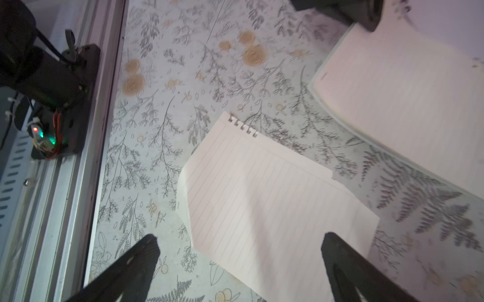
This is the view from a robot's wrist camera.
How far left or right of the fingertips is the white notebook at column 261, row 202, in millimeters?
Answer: Right 24 millimetres
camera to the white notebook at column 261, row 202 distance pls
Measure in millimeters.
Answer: 197 millimetres
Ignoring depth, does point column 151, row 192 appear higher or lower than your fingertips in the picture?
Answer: Higher
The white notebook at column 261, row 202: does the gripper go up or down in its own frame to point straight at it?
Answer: Down
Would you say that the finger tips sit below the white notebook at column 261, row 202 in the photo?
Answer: Yes
